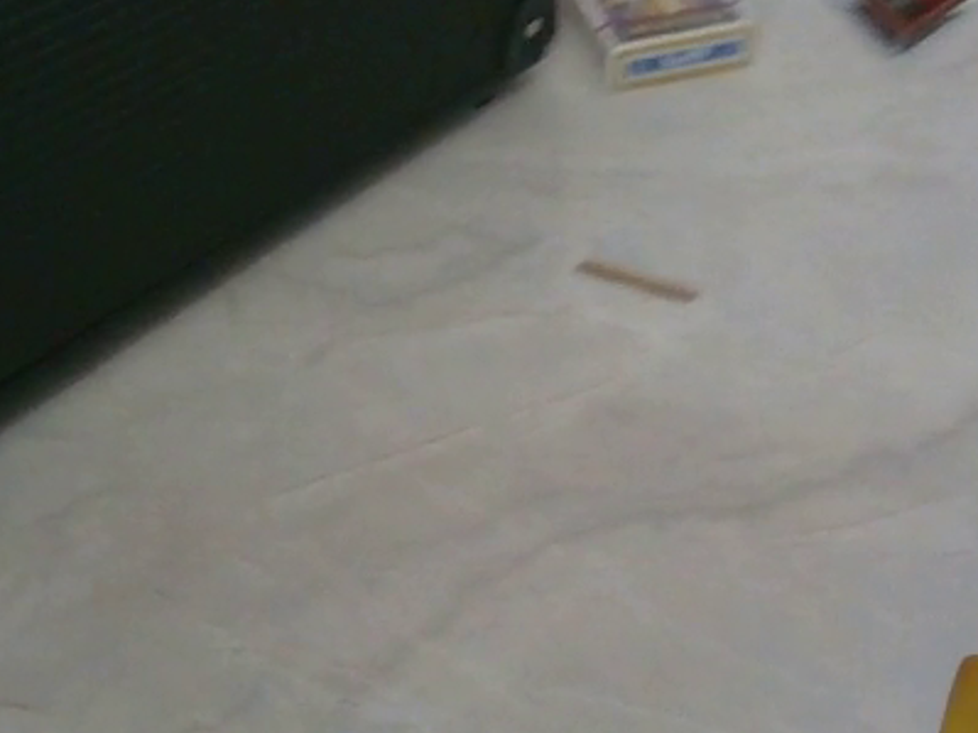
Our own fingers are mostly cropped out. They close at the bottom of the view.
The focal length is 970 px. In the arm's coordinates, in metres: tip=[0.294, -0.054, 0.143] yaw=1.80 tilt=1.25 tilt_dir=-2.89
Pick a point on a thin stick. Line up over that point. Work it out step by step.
Thin stick: pixel (636, 280)
Where the gripper would land: below the picture
Error right in the picture ≈ 0.052 m
Error up in the picture ≈ 0.198 m
Picture right, in the arm's axes = (cos(yaw), sin(yaw)) = (cos(1.80), sin(1.80)) = (-0.227, 0.974)
Picture up, in the arm's axes = (-sin(yaw), cos(yaw)) = (-0.974, -0.227)
Move = error right · picture right + error up · picture up = 0.052 · (-0.227, 0.974) + 0.198 · (-0.974, -0.227) = (-0.205, 0.006) m
Goal = tip + move = (0.294, -0.054) + (-0.205, 0.006) = (0.089, -0.048) m
Distance to move = √((-0.205)² + 0.006²) = 0.205 m
Lined up before moving (within 0.02 m)? 0.205 ≥ 0.02, so no
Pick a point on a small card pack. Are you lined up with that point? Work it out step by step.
Small card pack: pixel (658, 6)
Where the gripper would land: below the picture
Error right in the picture ≈ 0.081 m
Error up in the picture ≈ 0.342 m
Picture right, in the arm's axes = (cos(yaw), sin(yaw)) = (cos(1.80), sin(1.80)) = (-0.227, 0.974)
Picture up, in the arm's axes = (-sin(yaw), cos(yaw)) = (-0.974, -0.227)
Move = error right · picture right + error up · picture up = 0.081 · (-0.227, 0.974) + 0.342 · (-0.974, -0.227) = (-0.351, 0.001) m
Goal = tip + move = (0.294, -0.054) + (-0.351, 0.001) = (-0.057, -0.053) m
Distance to move = √((-0.351)² + 0.001²) = 0.351 m
Lined up (within 0.02 m)? 0.351 ≥ 0.02, so no
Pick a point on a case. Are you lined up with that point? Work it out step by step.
Case: pixel (99, 57)
Where the gripper would land: below the picture
Error right in the picture ≈ -0.092 m
Error up in the picture ≈ 0.190 m
Picture right, in the arm's axes = (cos(yaw), sin(yaw)) = (cos(1.80), sin(1.80)) = (-0.227, 0.974)
Picture up, in the arm's axes = (-sin(yaw), cos(yaw)) = (-0.974, -0.227)
Move = error right · picture right + error up · picture up = -0.092 · (-0.227, 0.974) + 0.190 · (-0.974, -0.227) = (-0.164, -0.133) m
Goal = tip + move = (0.294, -0.054) + (-0.164, -0.133) = (0.130, -0.187) m
Distance to move = √((-0.164)² + (-0.133)²) = 0.211 m
Lined up (within 0.02 m)? 0.211 ≥ 0.02, so no
